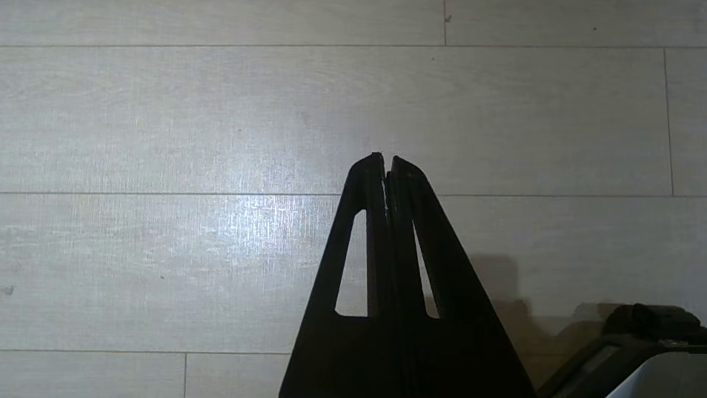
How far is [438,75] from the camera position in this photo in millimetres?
626

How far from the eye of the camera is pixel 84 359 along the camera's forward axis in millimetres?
585

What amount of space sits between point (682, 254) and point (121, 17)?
0.786 meters

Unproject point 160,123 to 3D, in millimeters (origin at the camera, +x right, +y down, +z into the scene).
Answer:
(-250, -98, 615)

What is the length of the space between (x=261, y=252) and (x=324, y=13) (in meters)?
0.322

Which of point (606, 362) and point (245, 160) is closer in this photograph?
point (606, 362)

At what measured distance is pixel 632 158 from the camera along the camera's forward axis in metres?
0.619

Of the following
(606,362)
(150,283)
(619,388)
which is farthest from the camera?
(150,283)

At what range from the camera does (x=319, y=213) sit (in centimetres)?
60.6

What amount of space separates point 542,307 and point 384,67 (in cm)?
36.2

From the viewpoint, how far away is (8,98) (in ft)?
2.026

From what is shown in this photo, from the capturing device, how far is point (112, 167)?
0.609 metres

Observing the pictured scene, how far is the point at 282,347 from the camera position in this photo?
0.587 metres

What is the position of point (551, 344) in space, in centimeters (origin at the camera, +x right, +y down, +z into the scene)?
(24.2, 17.7, 59.5)

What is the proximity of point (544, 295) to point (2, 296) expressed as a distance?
0.679 metres

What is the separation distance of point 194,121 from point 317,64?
0.578ft

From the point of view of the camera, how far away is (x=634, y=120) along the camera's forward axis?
0.623 m

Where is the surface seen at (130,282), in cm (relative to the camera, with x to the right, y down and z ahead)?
(-27.9, 10.3, 59.5)

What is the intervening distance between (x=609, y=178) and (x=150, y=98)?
599 millimetres

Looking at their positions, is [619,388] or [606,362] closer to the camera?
[619,388]

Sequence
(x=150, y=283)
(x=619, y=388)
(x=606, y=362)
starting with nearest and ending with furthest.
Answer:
1. (x=619, y=388)
2. (x=606, y=362)
3. (x=150, y=283)

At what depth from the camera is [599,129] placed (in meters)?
0.622
